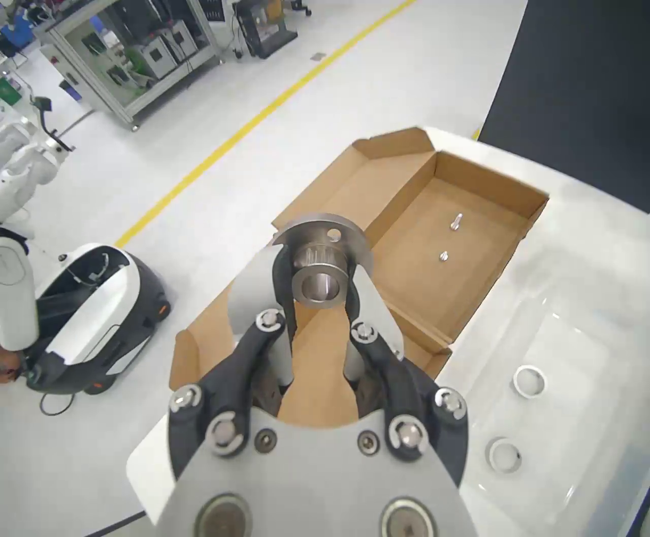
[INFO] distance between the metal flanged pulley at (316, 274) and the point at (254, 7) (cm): 312
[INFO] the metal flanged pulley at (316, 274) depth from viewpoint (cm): 13
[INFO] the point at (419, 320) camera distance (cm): 36
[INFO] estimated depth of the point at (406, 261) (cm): 46
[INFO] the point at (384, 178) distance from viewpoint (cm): 52
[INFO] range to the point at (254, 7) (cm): 204
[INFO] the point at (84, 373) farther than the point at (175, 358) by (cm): 57
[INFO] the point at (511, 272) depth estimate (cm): 41
